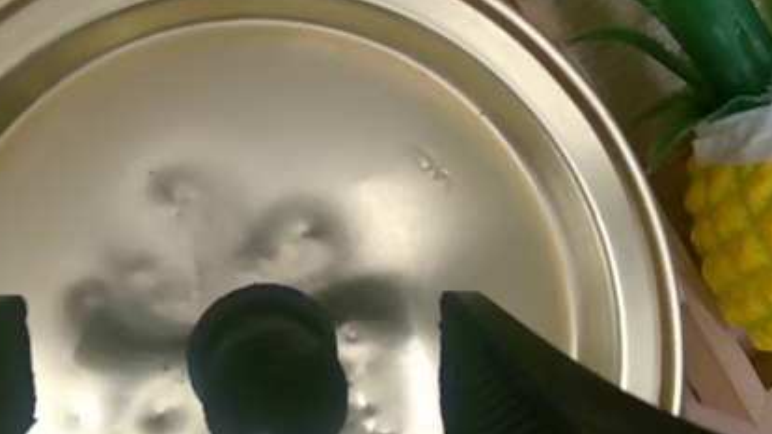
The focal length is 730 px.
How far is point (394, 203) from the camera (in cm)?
14.8
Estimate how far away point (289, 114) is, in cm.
14.8
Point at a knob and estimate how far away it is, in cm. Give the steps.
Pixel: (265, 375)
Endpoints: (195, 393), (340, 361)
Size in pixels = sqrt((340 - 195)**2 + (393 - 361)**2) = 148 px
Physical size ~ 2.4 cm
Distance from the camera = focal length * physical size / size in pixels = 730 * 2.4 / 148 = 11.8 cm
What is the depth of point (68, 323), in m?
0.140
